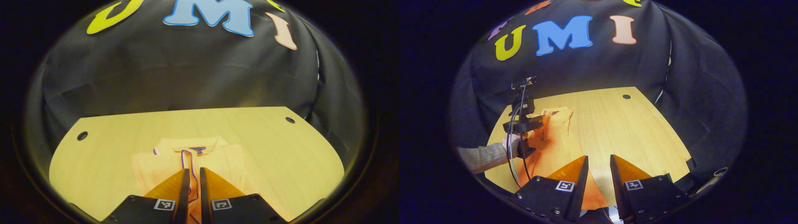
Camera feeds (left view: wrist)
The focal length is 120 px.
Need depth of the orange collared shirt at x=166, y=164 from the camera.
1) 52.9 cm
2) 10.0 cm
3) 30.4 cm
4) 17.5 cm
4)
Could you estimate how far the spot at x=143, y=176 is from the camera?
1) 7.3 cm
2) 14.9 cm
2)
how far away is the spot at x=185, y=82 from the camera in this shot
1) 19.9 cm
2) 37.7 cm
2)
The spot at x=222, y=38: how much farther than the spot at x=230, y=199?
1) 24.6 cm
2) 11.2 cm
1)
